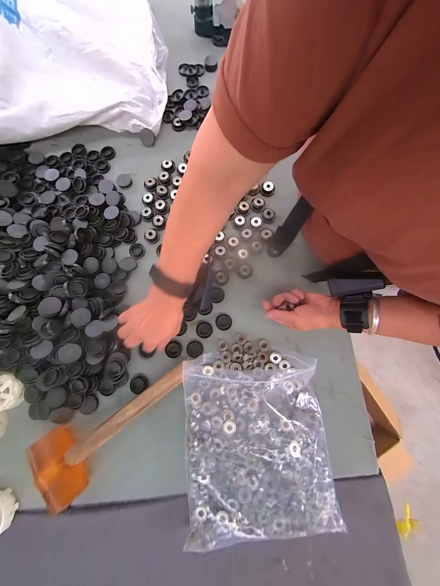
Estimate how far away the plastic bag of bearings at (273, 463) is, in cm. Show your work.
Endpoints: (272, 349), (272, 539)
Actual size ~ 31.4 cm
Size in pixels = 539 - 349 = 190 px
Focal length ~ 190 px
Distance = focal length * actual size / size in pixels = 190 * 31.4 / 190 = 31.4 cm
